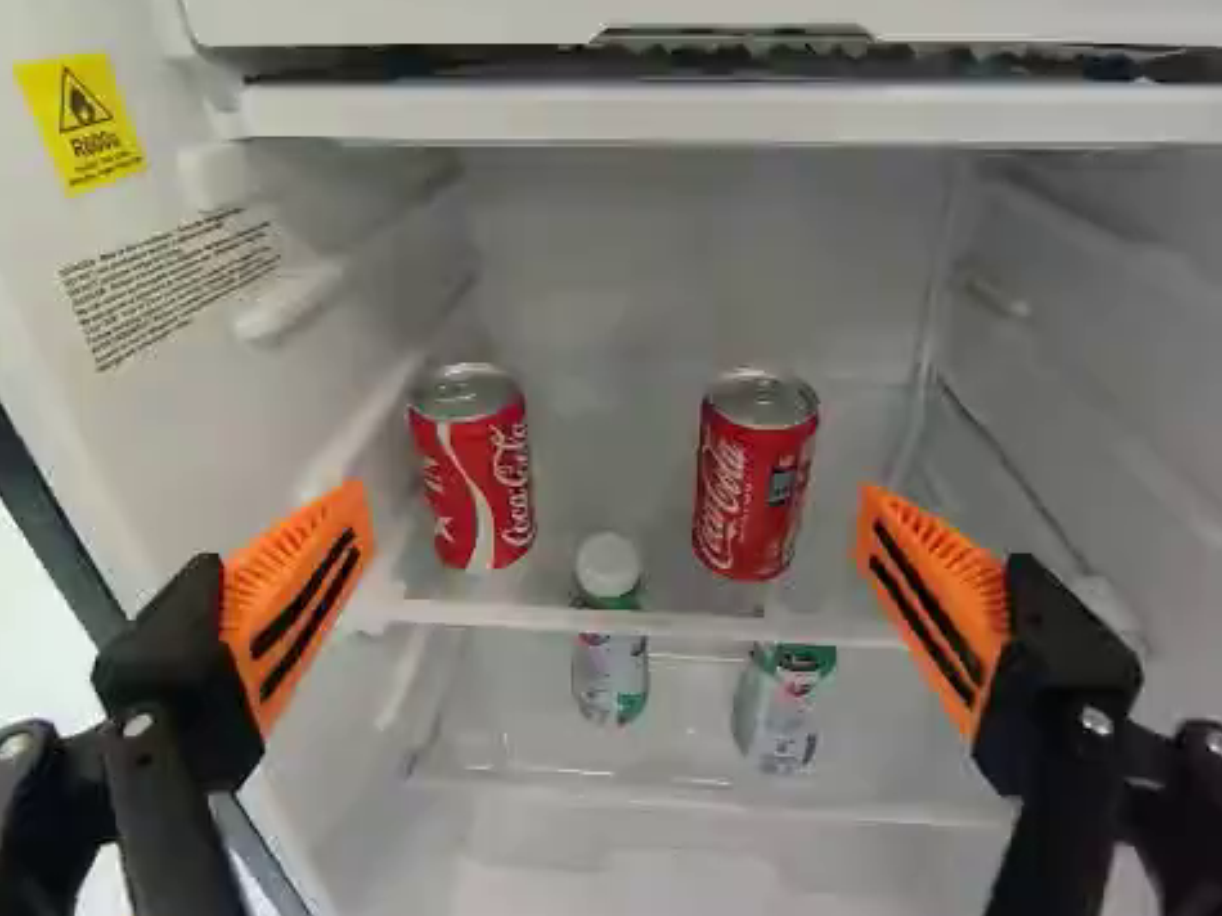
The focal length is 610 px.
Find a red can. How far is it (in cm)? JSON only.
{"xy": [757, 433], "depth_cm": 28.4}
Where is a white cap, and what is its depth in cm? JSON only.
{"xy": [608, 562], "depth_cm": 38.6}
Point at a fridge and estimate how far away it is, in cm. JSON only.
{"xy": [945, 73], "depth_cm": 19.3}
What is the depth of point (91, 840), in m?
0.10
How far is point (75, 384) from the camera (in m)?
0.17
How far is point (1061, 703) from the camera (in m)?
0.11
